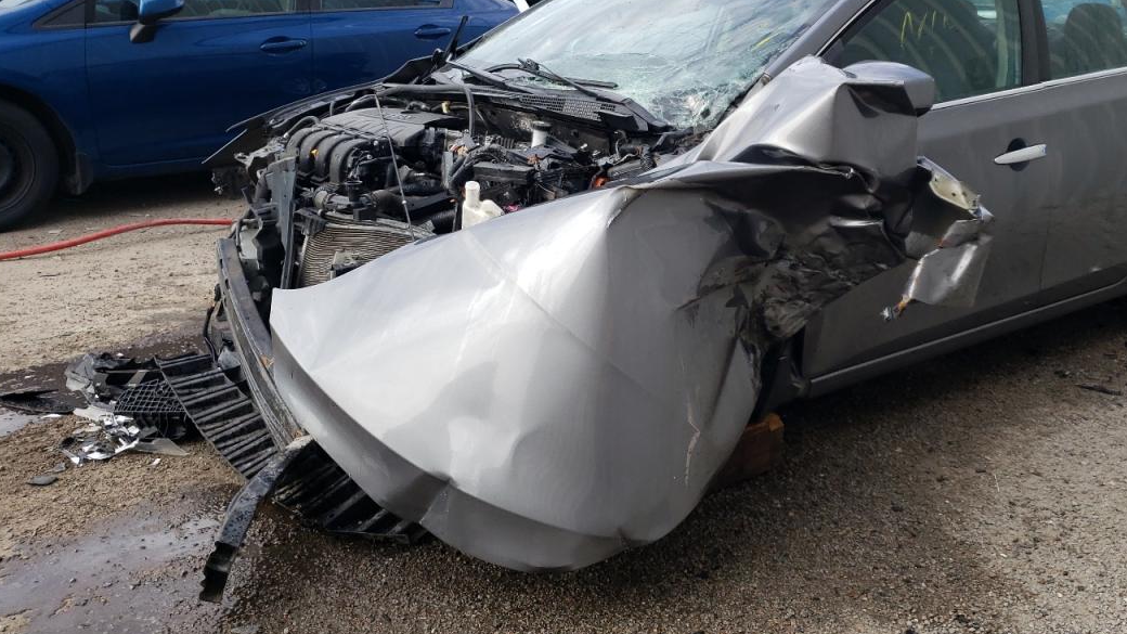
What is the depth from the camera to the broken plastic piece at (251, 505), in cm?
239.8
